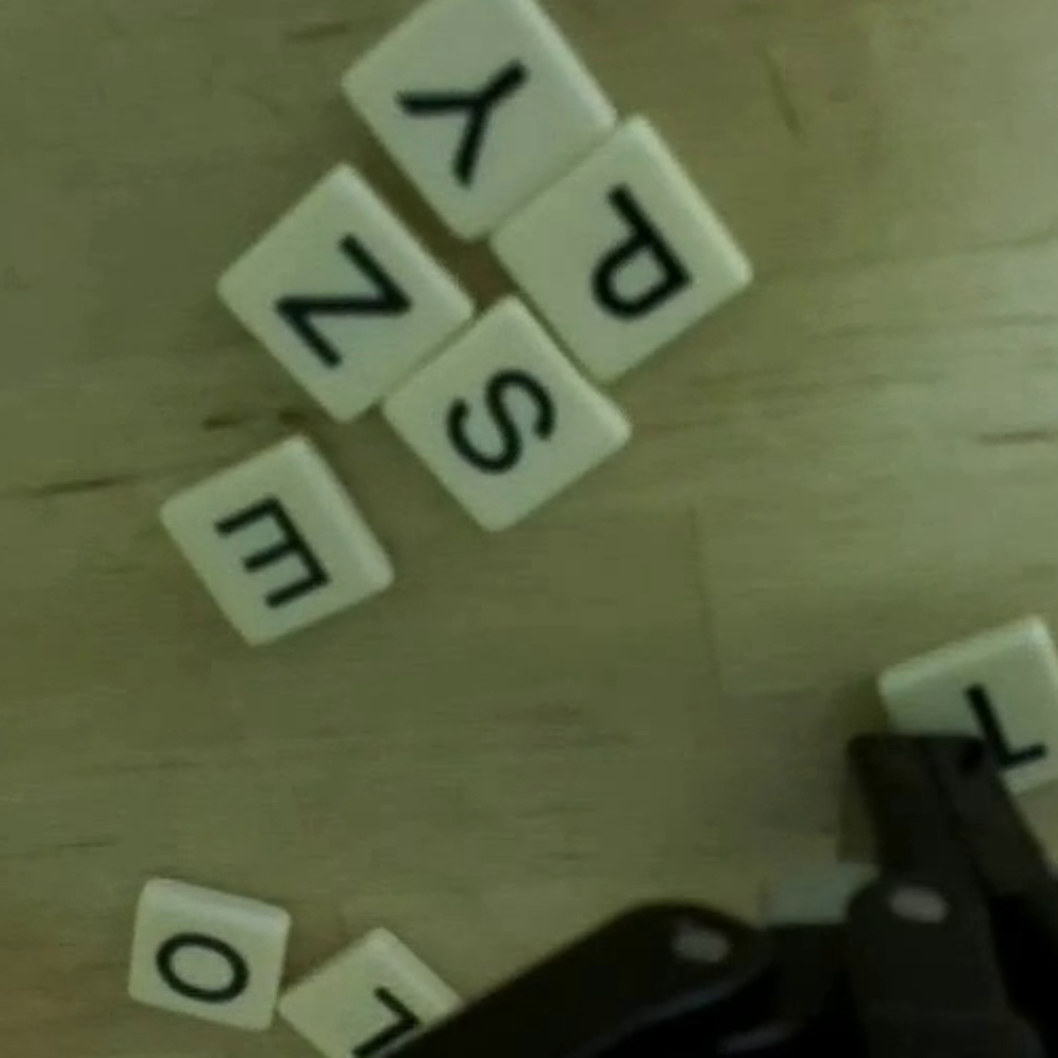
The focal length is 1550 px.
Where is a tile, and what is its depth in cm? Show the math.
Location: (621, 252)
Endpoints: (542, 313), (699, 196)
Size in pixels = √((699 − 542)² + (313 − 196)²) = 196 px
Physical size ≈ 1.9 cm
Distance = focal length × physical size ÷ size in pixels = 1550 × 1.9 ÷ 196 = 15.0 cm
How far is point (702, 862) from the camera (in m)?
0.185
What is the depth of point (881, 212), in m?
0.146
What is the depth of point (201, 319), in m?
0.158
